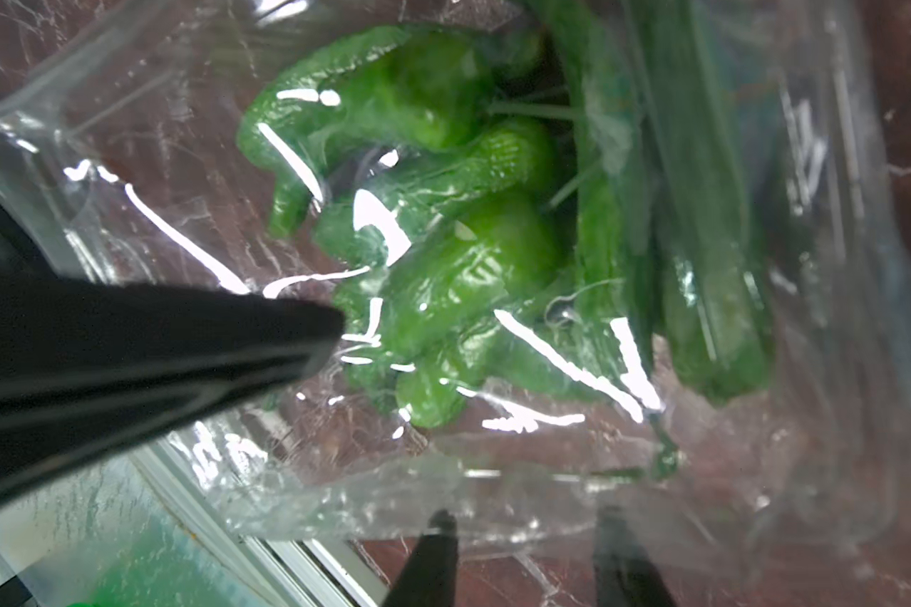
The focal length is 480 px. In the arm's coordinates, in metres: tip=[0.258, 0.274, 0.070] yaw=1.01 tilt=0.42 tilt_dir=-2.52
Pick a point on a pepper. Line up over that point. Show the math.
Pepper: at (371, 225)
Going straight down, the gripper lands at: (602, 375)
Offset right in the picture: about -0.055 m
Offset up in the picture: about 0.047 m
Picture right, in the arm's axes = (cos(yaw), sin(yaw)) = (cos(1.01), sin(1.01)) = (0.532, 0.847)
Picture up, in the arm's axes = (-sin(yaw), cos(yaw)) = (-0.847, 0.532)
Move = offset right * picture right + offset up * picture up = -0.055 * (0.532, 0.847) + 0.047 * (-0.847, 0.532) = (-0.069, -0.022) m
New position = tip + move = (0.258, 0.274) + (-0.069, -0.022) = (0.189, 0.252) m
Distance to move = sqrt((-0.069)^2 + (-0.022)^2) = 0.072 m
Lined up before the move (within 0.02 m)? 0.072 >= 0.02, so no
